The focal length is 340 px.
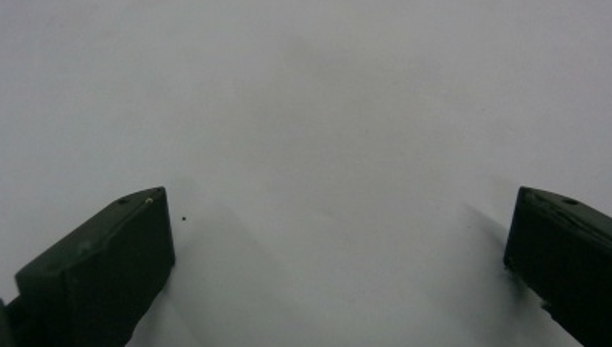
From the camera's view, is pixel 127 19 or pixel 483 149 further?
pixel 127 19

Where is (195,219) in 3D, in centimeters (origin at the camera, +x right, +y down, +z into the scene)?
(-3.3, 1.4, 10.1)

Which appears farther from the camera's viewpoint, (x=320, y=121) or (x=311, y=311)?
(x=320, y=121)

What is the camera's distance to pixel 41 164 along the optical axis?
11.0 cm

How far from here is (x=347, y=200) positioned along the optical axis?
103mm

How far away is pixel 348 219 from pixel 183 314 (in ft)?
0.172

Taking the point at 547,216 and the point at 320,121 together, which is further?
the point at 320,121

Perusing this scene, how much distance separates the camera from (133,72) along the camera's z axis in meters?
0.127

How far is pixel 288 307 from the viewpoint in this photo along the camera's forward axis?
0.090m

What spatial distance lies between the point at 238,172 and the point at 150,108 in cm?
4.2

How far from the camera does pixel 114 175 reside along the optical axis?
108mm

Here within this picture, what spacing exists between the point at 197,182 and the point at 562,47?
0.474ft

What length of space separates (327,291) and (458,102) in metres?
0.079

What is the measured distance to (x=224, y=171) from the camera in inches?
4.26

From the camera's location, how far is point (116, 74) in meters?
0.127

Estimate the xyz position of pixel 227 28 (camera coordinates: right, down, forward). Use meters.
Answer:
(-0.031, -0.058, 0.136)

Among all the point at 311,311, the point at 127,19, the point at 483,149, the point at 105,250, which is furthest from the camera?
the point at 127,19

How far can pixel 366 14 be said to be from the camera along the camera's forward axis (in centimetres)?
13.9

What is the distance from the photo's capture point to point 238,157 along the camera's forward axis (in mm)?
111

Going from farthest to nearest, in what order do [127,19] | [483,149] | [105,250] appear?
[127,19]
[483,149]
[105,250]

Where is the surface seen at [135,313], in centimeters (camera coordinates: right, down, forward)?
(-3.5, 2.9, 6.9)

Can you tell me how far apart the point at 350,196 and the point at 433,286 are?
0.034 m

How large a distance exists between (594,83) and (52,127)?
0.193 meters
